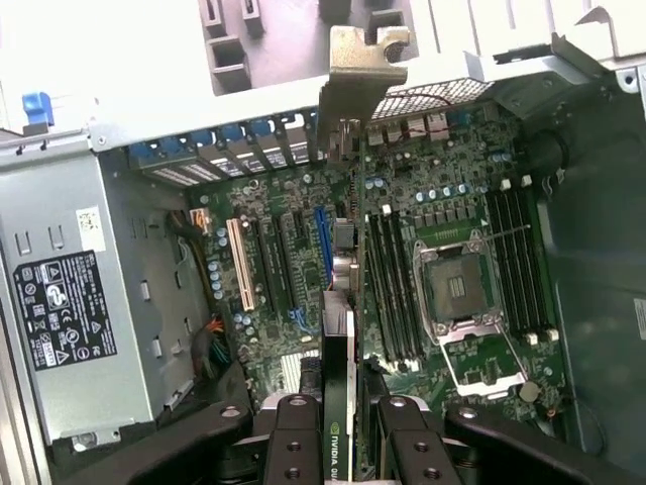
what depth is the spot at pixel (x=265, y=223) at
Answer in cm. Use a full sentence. Along the camera's viewing axis, the spot at pixel (x=265, y=223) is 38.0 cm out.
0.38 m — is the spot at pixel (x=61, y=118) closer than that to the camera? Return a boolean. True
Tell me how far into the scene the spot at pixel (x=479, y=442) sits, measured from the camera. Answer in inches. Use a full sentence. Looking through the camera, the spot at pixel (x=479, y=442) is about 4.0 in away.
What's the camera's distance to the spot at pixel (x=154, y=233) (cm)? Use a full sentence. The range from the camera to the spot at pixel (x=154, y=233) is 29.6 cm.
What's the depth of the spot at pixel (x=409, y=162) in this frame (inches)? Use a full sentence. The spot at pixel (x=409, y=162) has a depth from the camera of 14.9 in.
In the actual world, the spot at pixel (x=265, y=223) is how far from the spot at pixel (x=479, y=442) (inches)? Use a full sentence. Measured point to point, the spot at pixel (x=265, y=223) and the spot at pixel (x=479, y=442) are 11.9 in apart.
